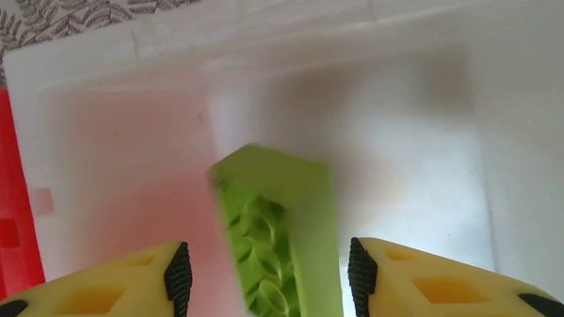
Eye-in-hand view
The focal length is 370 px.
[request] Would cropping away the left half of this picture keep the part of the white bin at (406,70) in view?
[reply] yes
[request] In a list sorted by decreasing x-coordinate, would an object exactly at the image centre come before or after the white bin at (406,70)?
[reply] after
